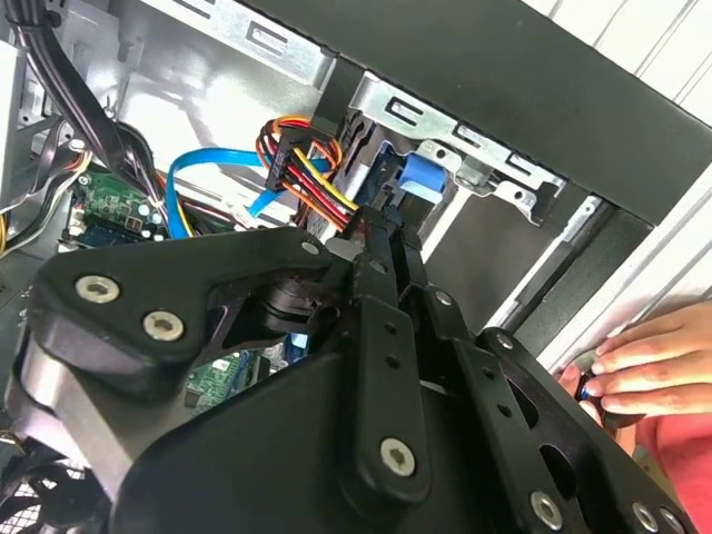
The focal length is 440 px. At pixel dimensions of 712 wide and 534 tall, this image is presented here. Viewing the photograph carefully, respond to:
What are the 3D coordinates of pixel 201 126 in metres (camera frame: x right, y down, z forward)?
(-0.105, -0.096, 0.305)

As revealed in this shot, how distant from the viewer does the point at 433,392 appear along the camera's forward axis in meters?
0.09

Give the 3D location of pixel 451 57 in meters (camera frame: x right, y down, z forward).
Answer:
(0.029, -0.062, 0.131)

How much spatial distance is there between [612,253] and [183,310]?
0.518 ft

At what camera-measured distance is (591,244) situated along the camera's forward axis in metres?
0.17

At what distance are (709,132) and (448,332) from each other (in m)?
0.12

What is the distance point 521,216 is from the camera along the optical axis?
22.2 centimetres

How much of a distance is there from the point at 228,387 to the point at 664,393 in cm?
38.1

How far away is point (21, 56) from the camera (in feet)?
0.45

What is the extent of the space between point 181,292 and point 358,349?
1.31 inches

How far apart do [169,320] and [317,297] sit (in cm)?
4.5

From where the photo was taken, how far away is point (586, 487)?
85mm

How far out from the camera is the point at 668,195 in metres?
0.16

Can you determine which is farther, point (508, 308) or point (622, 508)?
point (508, 308)

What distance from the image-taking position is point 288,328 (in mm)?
110

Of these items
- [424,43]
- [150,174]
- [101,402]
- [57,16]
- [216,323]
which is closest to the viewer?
[101,402]

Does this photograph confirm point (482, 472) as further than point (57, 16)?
No

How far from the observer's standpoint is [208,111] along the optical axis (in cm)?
30.0

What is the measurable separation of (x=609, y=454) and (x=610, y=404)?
361mm

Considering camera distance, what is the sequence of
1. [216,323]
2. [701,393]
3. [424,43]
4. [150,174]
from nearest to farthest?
[216,323] < [424,43] < [150,174] < [701,393]

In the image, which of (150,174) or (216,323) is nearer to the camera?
(216,323)

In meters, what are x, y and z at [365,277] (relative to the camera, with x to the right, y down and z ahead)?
(0.003, 0.003, 0.116)

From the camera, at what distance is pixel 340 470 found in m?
0.06
